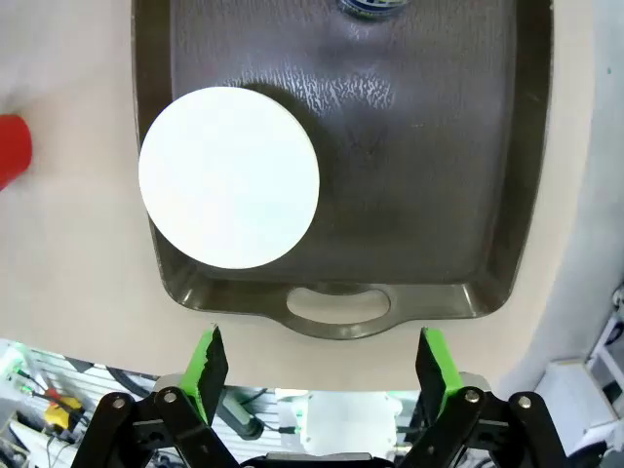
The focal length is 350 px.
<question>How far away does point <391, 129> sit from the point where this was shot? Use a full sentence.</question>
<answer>Along the camera's viewing axis, point <391, 129> is 23.6 centimeters out.</answer>
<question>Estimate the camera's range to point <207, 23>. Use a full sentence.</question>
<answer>Point <207, 23> appears at a camera distance of 20.7 centimeters.</answer>
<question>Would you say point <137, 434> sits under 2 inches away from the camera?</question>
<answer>No</answer>
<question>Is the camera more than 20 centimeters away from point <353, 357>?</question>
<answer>Yes</answer>
